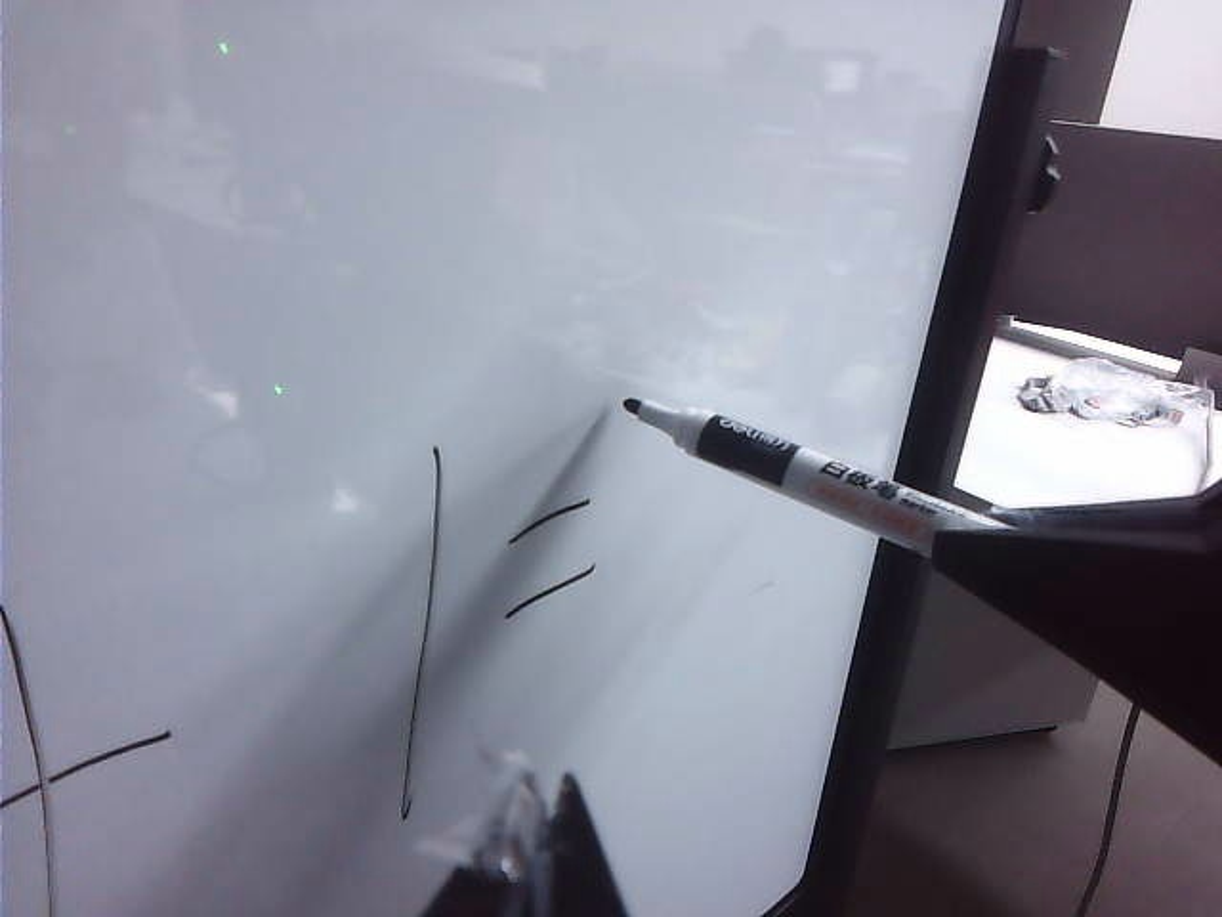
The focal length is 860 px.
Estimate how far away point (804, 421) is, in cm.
36.4
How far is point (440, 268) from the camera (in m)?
0.218
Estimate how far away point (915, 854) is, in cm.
144.7
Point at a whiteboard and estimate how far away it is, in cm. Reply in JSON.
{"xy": [337, 253], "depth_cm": 19.9}
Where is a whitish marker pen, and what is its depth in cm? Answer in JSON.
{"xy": [902, 514], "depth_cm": 22.9}
